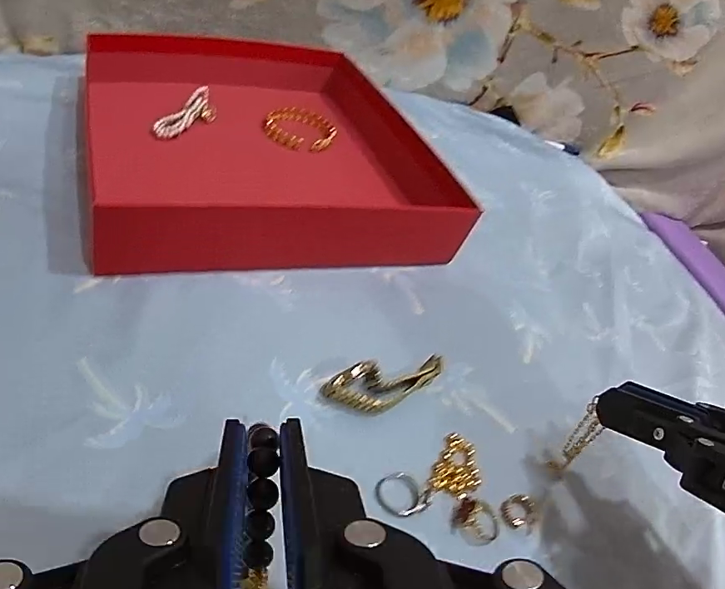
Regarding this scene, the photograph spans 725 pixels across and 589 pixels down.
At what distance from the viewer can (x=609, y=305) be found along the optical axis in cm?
42.3

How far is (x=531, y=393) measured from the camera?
0.293 meters

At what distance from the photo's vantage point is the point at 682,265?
619 mm

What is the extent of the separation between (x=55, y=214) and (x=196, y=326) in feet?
0.392

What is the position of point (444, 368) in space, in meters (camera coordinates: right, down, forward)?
(0.047, 0.041, 0.282)

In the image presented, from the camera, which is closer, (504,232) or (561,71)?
(504,232)

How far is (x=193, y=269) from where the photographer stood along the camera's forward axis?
0.863 feet

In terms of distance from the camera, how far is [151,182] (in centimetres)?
30.6

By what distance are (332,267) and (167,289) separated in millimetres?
103

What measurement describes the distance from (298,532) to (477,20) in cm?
58.2

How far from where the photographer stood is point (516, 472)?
0.795 ft

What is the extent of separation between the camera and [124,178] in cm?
29.8

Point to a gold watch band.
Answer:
(383, 387)

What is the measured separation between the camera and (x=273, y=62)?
1.428ft

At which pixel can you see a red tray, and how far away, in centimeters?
(262, 240), 26.8 centimeters

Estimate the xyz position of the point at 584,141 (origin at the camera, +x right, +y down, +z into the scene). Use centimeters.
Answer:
(32.6, -21.3, 66.5)

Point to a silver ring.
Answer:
[399, 495]

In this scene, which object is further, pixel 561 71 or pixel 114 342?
pixel 561 71

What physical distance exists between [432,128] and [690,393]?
0.350 m

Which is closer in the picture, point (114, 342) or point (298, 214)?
point (114, 342)

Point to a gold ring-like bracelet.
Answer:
(301, 129)

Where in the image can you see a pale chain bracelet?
(185,112)
